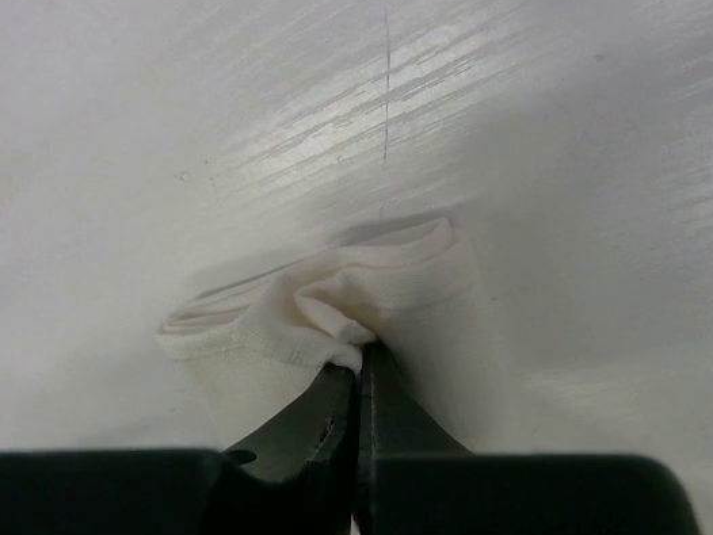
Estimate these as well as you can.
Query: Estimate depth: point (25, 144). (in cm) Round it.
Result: 17
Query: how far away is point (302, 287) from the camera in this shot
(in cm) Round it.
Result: 15
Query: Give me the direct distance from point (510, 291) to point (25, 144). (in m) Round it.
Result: 0.15
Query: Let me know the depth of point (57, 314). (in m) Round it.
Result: 0.20
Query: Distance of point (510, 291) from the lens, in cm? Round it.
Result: 13
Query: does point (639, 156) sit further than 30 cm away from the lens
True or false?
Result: False
